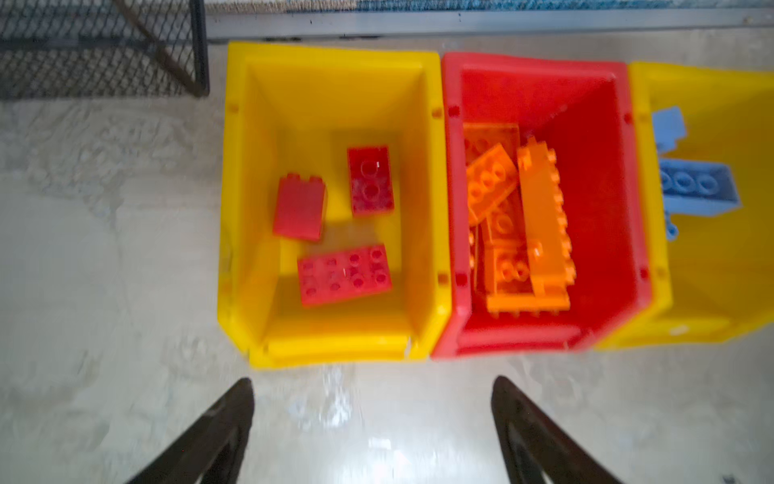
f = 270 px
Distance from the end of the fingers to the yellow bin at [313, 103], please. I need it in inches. The gap is 6.6 inches.
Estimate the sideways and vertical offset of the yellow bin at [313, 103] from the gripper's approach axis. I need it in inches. Shift 1.5 inches to the left and 3.1 inches up.
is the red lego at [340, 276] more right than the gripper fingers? no
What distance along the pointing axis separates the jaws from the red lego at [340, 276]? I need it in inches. Something like 4.0 inches.
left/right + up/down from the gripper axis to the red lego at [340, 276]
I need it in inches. The alignment correction needed for the red lego at [340, 276] in the gripper frame is 0.8 inches to the left and 1.0 inches down.
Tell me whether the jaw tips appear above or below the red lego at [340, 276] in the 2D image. In the 2D image, the jaw tips are below the red lego at [340, 276].
